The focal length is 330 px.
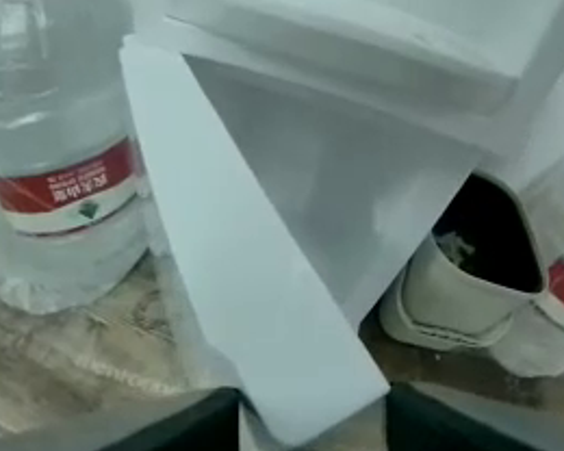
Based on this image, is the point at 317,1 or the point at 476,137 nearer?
the point at 317,1

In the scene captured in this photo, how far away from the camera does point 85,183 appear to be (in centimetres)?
36.0

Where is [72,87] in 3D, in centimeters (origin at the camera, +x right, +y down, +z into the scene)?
(-20.8, -13.5, 28.6)

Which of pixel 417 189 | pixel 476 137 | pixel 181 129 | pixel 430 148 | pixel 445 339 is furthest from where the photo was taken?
pixel 445 339

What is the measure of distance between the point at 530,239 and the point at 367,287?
281mm

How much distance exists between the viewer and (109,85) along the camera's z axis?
31.9cm

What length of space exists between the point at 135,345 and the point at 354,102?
0.446 meters

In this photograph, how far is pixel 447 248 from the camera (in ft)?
1.458

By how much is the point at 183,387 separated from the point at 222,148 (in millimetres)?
407

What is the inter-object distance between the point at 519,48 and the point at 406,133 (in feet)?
0.367

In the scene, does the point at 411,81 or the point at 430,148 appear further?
the point at 430,148

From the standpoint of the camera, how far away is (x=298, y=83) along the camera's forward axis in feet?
0.696

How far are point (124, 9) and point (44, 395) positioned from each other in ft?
1.648

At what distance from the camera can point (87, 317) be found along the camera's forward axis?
1.532 ft

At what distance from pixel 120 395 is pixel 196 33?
1.469 feet

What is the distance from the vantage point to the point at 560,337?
411mm

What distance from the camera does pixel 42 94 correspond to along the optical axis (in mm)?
270

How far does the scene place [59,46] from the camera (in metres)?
0.260

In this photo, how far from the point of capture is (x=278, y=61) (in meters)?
0.205

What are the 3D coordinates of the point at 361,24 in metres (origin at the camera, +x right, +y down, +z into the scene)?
(0.042, -0.113, 0.163)

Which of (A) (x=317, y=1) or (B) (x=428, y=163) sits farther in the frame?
(B) (x=428, y=163)

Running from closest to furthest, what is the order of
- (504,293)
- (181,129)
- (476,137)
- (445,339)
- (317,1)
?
1. (181,129)
2. (317,1)
3. (476,137)
4. (504,293)
5. (445,339)

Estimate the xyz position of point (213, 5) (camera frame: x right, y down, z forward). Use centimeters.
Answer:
(-4.4, -13.6, 18.1)
